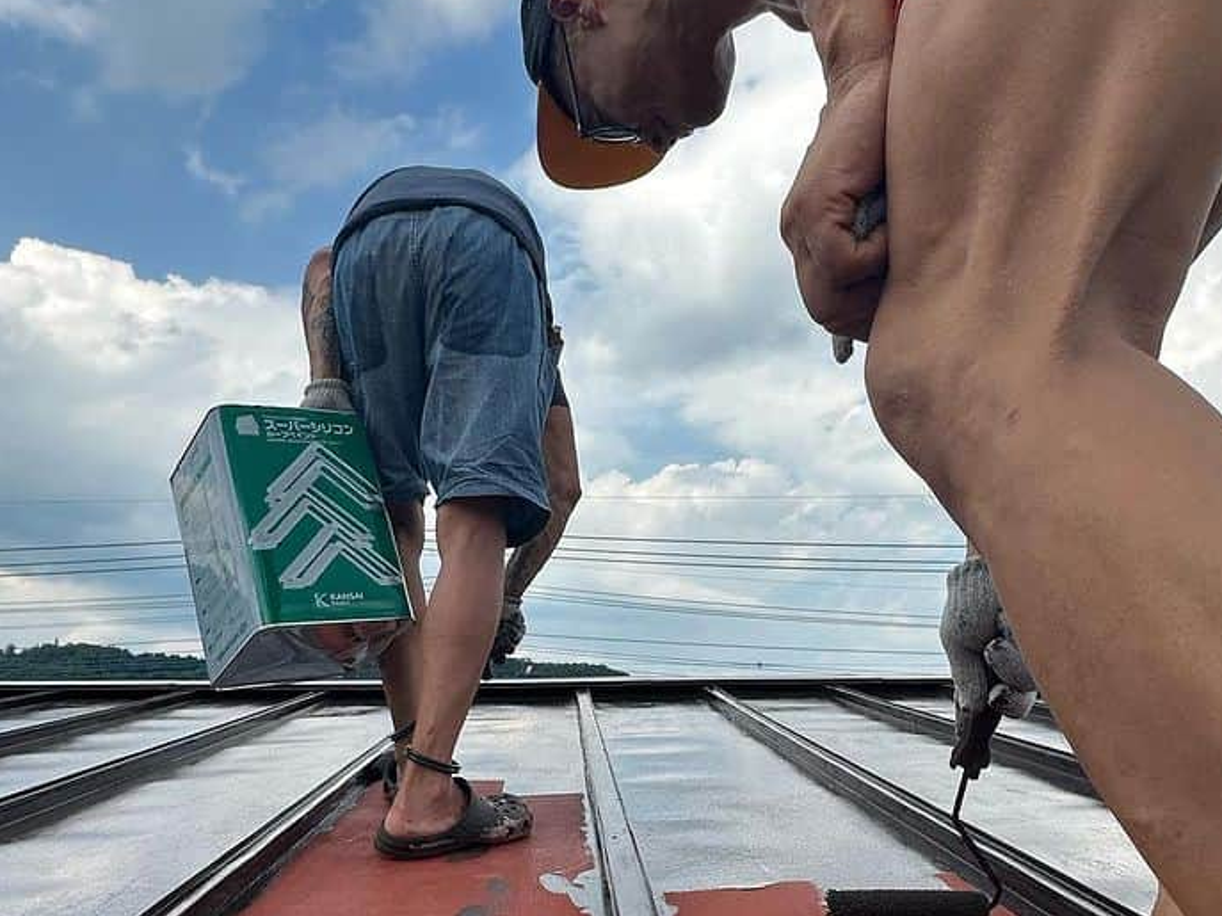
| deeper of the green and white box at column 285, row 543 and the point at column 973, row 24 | The green and white box at column 285, row 543 |
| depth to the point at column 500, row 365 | 1.44 m |
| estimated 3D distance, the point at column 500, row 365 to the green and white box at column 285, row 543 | 0.32 m |
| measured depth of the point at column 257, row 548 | 1.37 m |
